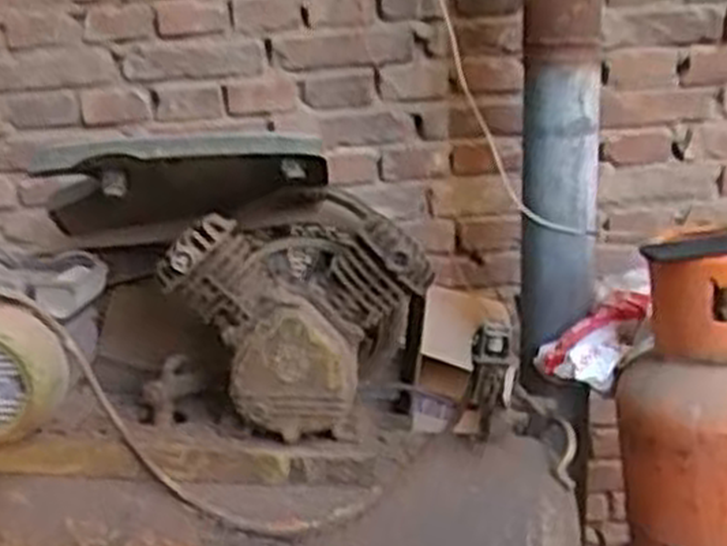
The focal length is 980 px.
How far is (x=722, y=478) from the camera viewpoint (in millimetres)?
1236

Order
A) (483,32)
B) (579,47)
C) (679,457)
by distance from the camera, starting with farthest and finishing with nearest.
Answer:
(483,32) > (579,47) > (679,457)

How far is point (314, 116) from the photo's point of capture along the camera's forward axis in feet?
5.46

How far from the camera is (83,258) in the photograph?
1.41m

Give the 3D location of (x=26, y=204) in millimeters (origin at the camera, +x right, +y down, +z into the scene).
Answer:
(-591, -121, 1695)

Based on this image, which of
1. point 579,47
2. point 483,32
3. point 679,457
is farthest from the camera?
point 483,32

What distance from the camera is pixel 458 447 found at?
1.33 m

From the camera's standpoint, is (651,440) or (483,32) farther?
(483,32)

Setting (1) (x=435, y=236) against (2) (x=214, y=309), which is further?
(1) (x=435, y=236)

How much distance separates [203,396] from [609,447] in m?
0.77

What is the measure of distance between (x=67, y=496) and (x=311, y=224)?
51.2 cm

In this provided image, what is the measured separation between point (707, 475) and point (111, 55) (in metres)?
1.13

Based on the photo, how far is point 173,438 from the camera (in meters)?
1.30

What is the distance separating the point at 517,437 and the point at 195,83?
2.583 ft

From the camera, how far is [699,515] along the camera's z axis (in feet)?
4.18

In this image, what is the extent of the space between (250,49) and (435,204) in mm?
404

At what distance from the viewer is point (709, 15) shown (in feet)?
5.04

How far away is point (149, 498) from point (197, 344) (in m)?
0.34

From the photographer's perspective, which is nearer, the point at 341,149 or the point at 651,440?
the point at 651,440

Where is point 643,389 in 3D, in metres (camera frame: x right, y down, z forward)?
(0.376, 0.158, 1.352)

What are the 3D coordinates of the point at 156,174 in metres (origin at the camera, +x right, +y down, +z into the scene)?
(-0.309, -0.147, 1.452)

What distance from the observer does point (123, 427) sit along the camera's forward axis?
4.282ft

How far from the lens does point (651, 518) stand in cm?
132.3
